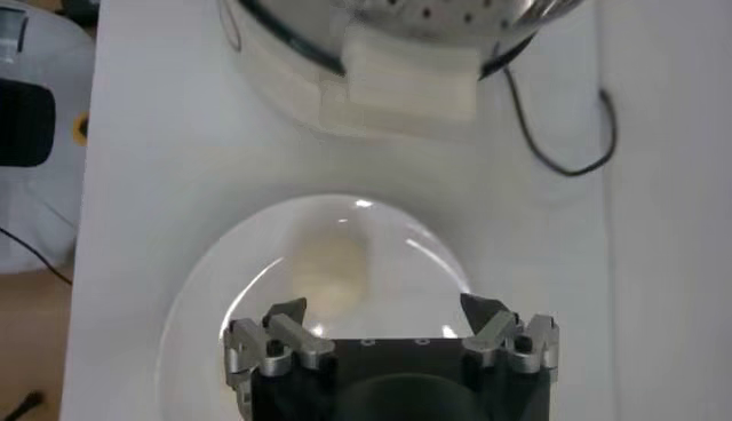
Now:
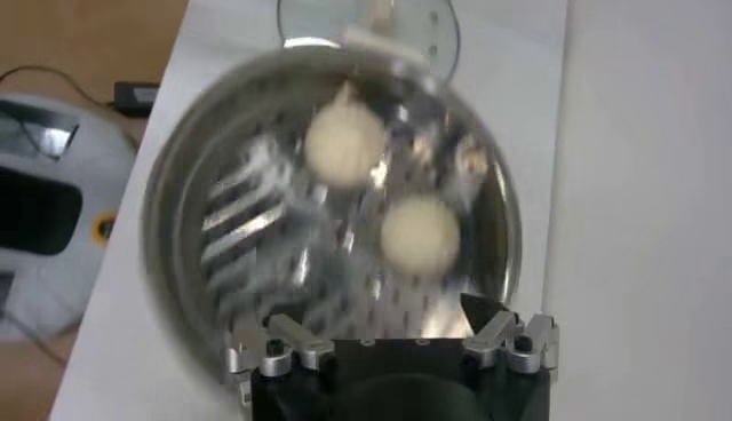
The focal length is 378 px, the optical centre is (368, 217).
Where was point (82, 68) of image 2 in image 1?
out of view
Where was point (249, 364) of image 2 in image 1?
on the gripper
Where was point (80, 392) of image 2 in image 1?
[108, 194]
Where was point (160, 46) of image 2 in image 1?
out of view
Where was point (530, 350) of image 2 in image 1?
on the gripper
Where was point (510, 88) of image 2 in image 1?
out of view
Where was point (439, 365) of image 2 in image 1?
on the gripper
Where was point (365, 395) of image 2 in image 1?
on the gripper
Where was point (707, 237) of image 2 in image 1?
out of view
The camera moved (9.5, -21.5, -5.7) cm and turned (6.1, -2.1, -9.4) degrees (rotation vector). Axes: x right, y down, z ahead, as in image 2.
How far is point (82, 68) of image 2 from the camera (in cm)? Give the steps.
Match in image 1: out of view, so can't triangulate
Depth by eye: about 117.2 cm
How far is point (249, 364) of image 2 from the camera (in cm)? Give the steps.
Match in image 1: it moves with the camera, so can't triangulate
Depth by eye: about 15.8 cm
